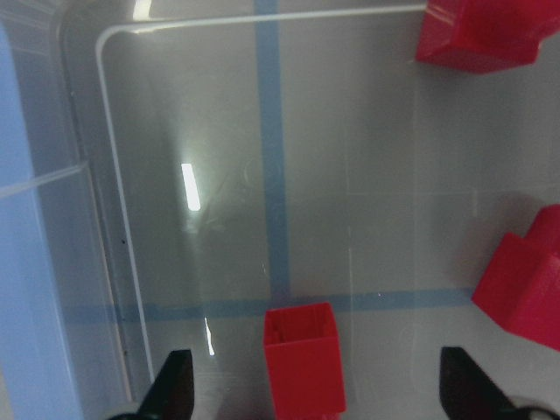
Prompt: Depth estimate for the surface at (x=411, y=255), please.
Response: The image puts the surface at (x=411, y=255) at a depth of 7.7 inches.

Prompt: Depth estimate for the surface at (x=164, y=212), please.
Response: The image puts the surface at (x=164, y=212) at a depth of 7.4 inches.

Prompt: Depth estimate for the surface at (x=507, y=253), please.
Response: The image puts the surface at (x=507, y=253) at a depth of 7.1 inches.

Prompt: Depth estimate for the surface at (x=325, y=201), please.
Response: The image puts the surface at (x=325, y=201) at a depth of 7.4 inches.

